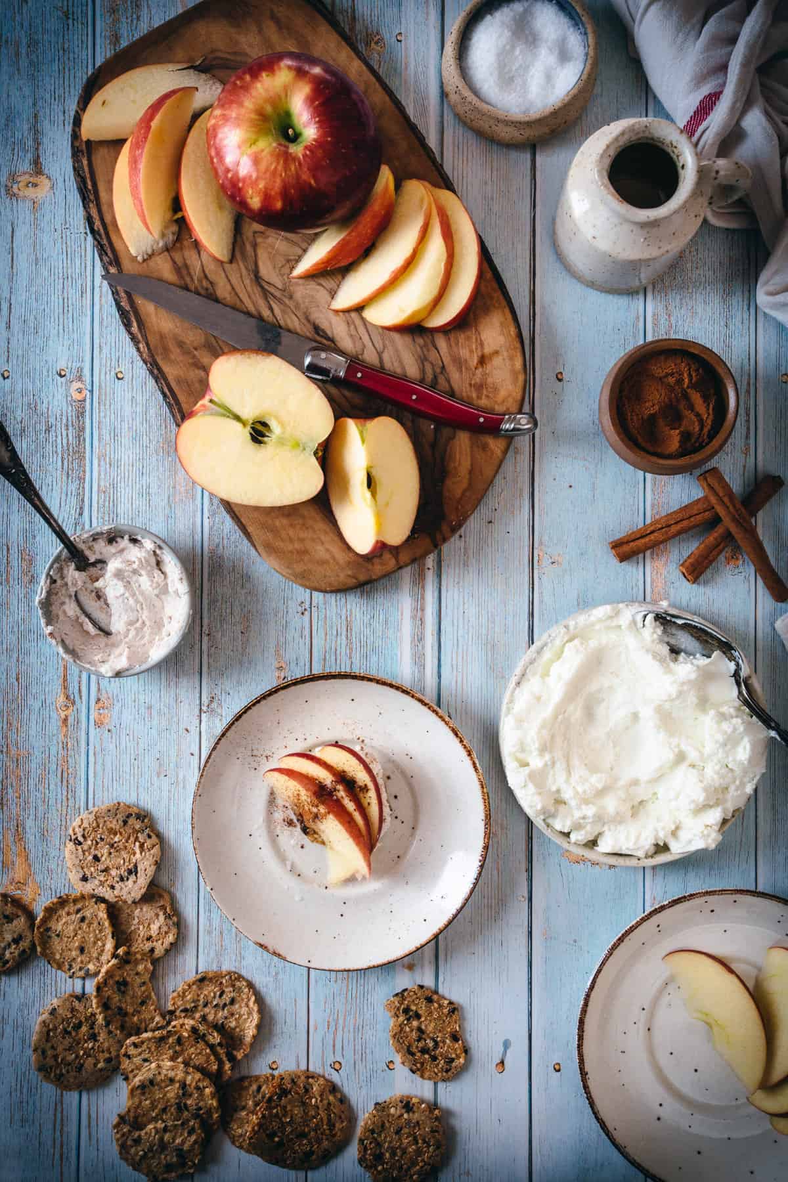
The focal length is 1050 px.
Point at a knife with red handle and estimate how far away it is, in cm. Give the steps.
Pixel: (322, 358)
Endpoints: (102, 277), (530, 433)
Apparent size = √((530 - 102)² + (433 - 277)²) = 456 px
True size ≈ 22.6 cm
Distance = focal length × true size / apparent size = 1050 × 22.6 / 456 = 52.0 cm
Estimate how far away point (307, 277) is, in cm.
52.9
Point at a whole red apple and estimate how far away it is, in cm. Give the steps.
Pixel: (294, 143)
Endpoints: (247, 67), (339, 218)
Apparent size = √((339 - 247)² + (218 - 67)²) = 177 px
True size ≈ 8.1 cm
Distance = focal length × true size / apparent size = 1050 × 8.1 / 177 = 48.1 cm
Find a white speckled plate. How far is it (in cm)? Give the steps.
Pixel: (298, 868)
Endpoints: (201, 870), (482, 778)
Apparent size = √((482 - 201)² + (870 - 778)²) = 296 px
True size ≈ 15.1 cm
Distance = focal length × true size / apparent size = 1050 × 15.1 / 296 = 53.6 cm
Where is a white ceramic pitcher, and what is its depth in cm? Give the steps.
Pixel: (637, 202)
Endpoints: (564, 264), (696, 153)
Apparent size = √((696 - 564)² + (264 - 153)²) = 172 px
True size ≈ 8.2 cm
Distance = focal length × true size / apparent size = 1050 × 8.2 / 172 = 50.1 cm
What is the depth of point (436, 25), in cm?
54.7
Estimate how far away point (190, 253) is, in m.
0.53
